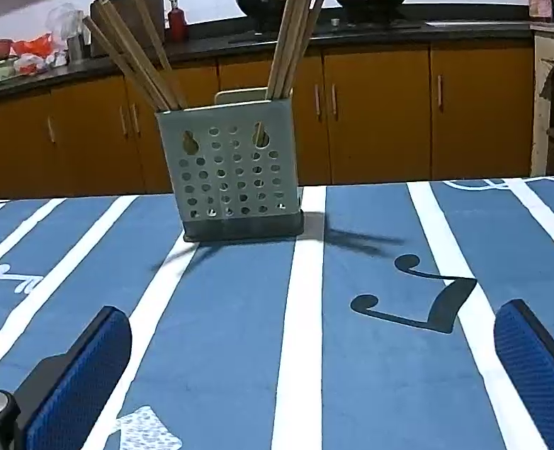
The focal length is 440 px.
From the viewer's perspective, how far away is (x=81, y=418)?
8.6 cm

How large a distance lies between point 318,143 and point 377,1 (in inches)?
24.07

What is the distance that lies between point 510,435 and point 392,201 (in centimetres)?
33.5

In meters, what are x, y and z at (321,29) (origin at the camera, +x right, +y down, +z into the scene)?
(0.160, -0.725, 1.507)

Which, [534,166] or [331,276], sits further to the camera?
[534,166]

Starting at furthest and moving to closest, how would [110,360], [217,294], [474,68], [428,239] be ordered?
[474,68] → [428,239] → [217,294] → [110,360]

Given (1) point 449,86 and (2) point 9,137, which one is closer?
(1) point 449,86

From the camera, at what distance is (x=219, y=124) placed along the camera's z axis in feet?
1.315

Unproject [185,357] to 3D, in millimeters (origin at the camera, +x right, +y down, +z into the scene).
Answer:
(-67, 97, 305)

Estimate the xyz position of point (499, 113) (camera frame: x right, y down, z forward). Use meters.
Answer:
(0.818, -0.402, 1.423)

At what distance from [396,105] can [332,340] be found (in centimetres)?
132.8

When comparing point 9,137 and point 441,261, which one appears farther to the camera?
point 9,137

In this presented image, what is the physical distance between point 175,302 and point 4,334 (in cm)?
16.8

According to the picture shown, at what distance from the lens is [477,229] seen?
0.420 metres

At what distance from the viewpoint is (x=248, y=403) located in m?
0.261

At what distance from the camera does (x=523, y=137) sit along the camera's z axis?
1452 mm

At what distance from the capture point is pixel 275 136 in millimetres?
406

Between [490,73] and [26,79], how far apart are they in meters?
1.988

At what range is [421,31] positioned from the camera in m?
1.336

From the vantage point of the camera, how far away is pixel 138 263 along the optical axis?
0.437 m

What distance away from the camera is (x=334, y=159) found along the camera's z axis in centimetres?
159.6

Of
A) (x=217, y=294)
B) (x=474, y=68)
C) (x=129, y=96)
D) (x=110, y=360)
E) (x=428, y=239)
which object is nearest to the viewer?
(x=110, y=360)

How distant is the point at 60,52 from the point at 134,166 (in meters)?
0.940
